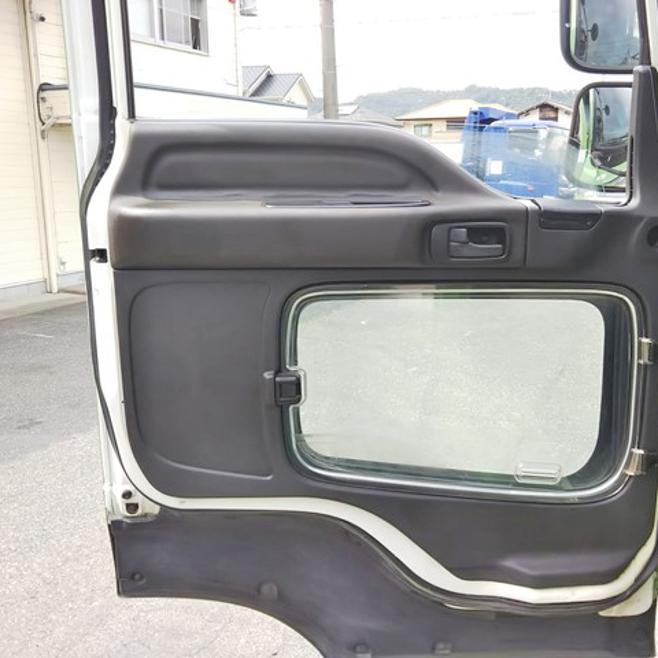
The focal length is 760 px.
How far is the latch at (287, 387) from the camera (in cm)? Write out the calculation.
Edges: (264, 383), (306, 383)
Real size: about 7.0 cm
Size in pixels = 306 - 264 = 42 px
Distance = focal length * real size / size in pixels = 760 * 7.0 / 42 = 126.7 cm
